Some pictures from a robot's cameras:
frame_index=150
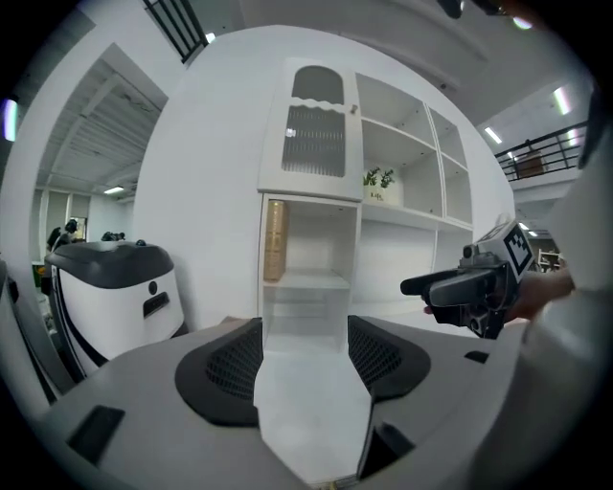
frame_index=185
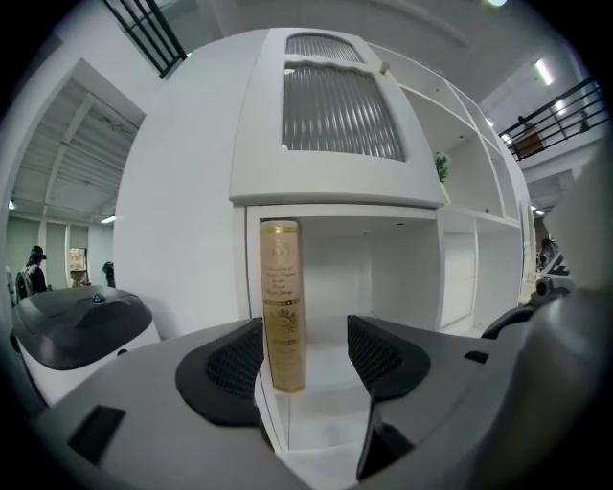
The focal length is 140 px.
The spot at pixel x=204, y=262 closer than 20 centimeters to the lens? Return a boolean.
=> false
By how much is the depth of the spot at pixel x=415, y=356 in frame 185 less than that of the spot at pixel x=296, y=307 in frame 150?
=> 61.2 centimeters
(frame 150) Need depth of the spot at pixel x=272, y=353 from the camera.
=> 40.1 centimeters
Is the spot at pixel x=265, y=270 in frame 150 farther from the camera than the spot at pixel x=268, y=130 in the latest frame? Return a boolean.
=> true
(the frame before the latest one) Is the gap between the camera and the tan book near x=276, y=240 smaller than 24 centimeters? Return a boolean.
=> false
